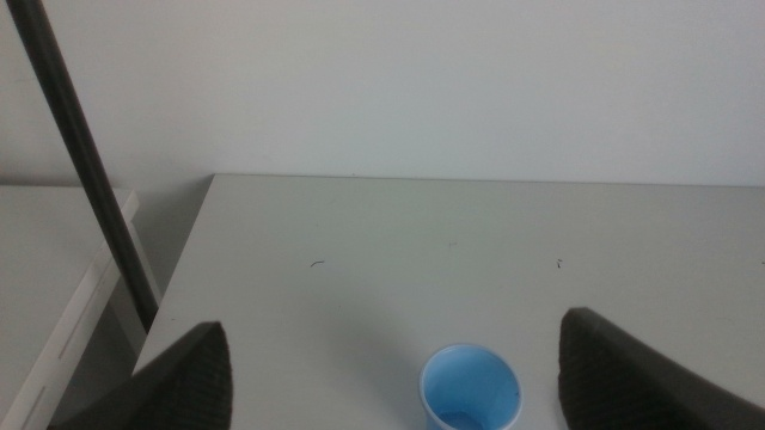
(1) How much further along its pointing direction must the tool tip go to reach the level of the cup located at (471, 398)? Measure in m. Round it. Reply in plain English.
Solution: In the gripper's forward direction, the gap from the tips to the cup located at (471, 398) measures 0.26 m.
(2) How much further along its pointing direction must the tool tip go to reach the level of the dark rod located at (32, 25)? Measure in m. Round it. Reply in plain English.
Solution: In the gripper's forward direction, the gap from the tips to the dark rod located at (32, 25) measures 0.30 m.
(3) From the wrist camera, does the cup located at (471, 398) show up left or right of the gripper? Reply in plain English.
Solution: The side of the gripper that the cup located at (471, 398) is on is the right.
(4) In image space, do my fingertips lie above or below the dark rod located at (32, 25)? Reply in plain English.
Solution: In the photo, the fingertips are below the dark rod located at (32, 25).
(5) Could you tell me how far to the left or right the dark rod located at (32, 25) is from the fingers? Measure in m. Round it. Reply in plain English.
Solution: To be in line with the dark rod located at (32, 25), the fingertips should slide 0.25 m left.
